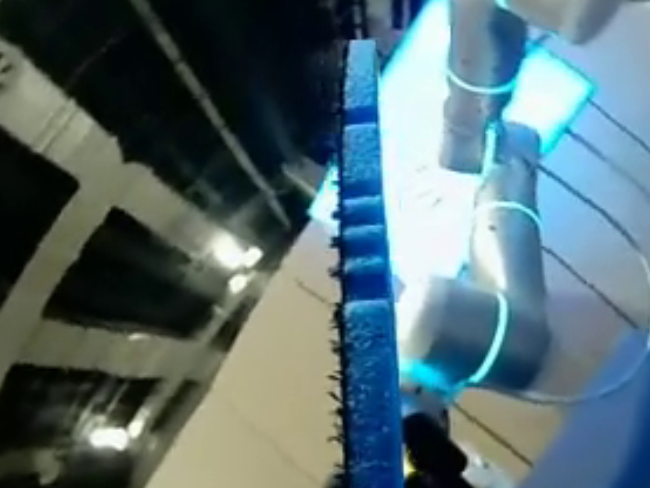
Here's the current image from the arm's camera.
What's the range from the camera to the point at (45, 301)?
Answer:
4.56 m
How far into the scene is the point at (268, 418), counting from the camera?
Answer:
2.37 m
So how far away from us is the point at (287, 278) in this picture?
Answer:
2.39 m
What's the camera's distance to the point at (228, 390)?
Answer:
2.46 m
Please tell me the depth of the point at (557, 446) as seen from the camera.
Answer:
0.82 m
